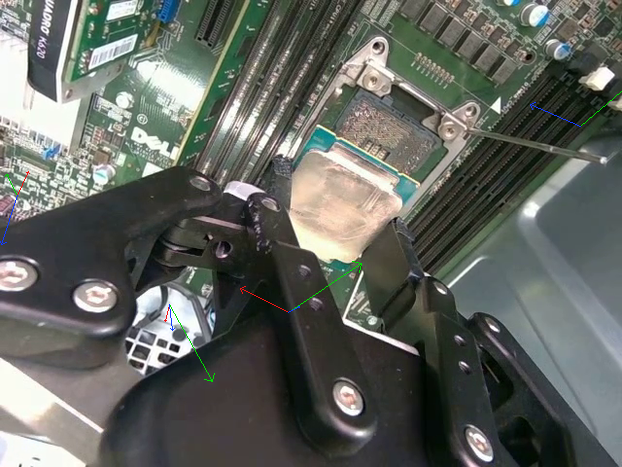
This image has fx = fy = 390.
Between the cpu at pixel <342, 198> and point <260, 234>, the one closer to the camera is point <260, 234>.
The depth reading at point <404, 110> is 187mm.
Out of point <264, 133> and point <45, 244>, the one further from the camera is point <264, 133>.
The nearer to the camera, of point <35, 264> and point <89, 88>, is point <35, 264>.
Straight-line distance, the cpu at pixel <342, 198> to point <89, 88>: 101mm.
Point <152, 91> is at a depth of 186mm.
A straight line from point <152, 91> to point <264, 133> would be 58mm long.
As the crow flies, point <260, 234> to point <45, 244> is 47mm.
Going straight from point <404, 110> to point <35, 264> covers 168mm.
